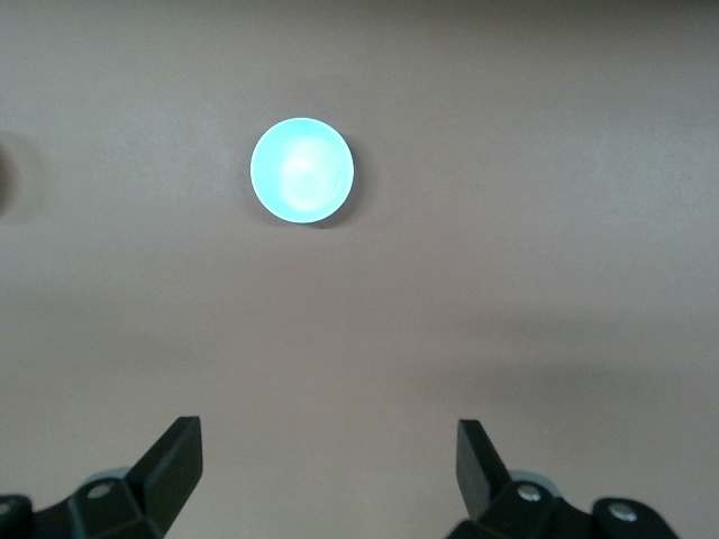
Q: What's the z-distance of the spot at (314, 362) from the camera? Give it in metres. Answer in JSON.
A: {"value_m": 0.574}
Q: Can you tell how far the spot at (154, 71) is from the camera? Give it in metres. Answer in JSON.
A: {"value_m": 0.542}
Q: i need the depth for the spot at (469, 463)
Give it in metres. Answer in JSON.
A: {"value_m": 0.131}
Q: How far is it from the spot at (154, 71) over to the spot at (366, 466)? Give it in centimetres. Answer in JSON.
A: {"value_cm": 58.3}
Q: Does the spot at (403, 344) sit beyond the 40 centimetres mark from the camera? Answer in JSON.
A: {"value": true}
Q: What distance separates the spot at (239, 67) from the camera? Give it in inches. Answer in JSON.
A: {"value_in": 21.2}
